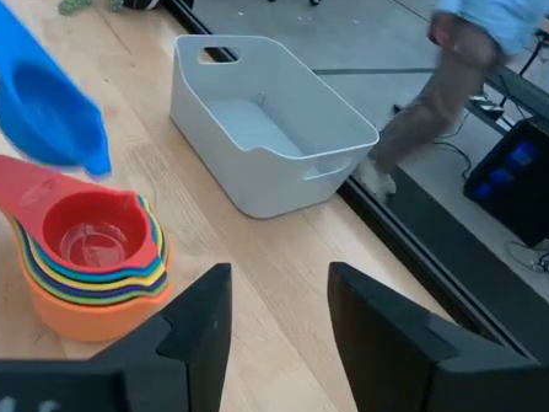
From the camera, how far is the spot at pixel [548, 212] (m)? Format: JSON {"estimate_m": 2.009}
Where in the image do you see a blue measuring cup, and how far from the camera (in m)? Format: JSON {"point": [47, 110], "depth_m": 0.182}
